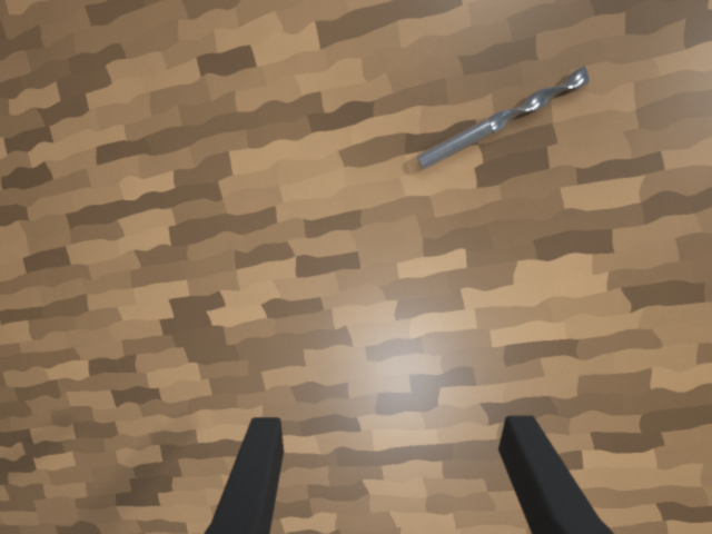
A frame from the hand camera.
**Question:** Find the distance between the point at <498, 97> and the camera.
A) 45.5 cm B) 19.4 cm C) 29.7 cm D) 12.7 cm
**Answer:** B

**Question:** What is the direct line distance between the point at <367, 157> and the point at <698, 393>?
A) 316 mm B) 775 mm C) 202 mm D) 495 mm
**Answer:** C

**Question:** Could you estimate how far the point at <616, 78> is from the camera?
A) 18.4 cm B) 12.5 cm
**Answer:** A

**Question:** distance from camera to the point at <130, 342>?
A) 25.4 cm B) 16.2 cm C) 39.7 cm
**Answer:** A

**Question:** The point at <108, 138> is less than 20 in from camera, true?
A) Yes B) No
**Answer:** A

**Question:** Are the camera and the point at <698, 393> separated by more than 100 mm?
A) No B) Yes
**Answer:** B

